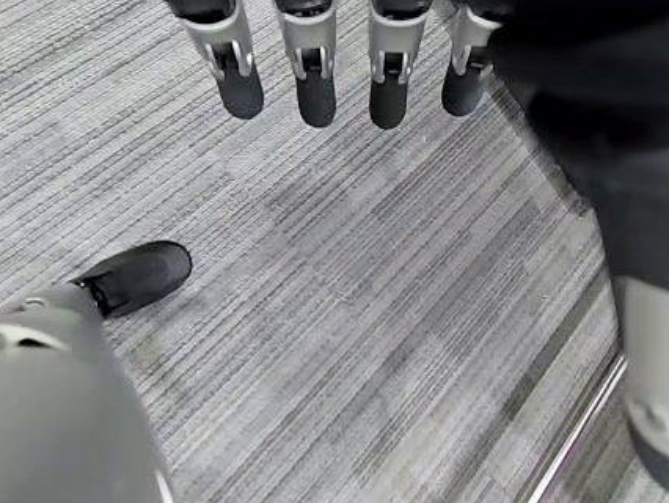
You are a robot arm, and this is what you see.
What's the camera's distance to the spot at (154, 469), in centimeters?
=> 20.0 cm
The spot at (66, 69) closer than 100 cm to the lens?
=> Yes
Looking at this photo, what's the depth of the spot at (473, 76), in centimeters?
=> 16.9 cm
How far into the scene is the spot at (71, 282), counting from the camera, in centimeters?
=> 58.6 cm
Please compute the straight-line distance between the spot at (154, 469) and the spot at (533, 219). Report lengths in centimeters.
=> 75.9 cm
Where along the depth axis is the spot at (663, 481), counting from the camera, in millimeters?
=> 88 mm
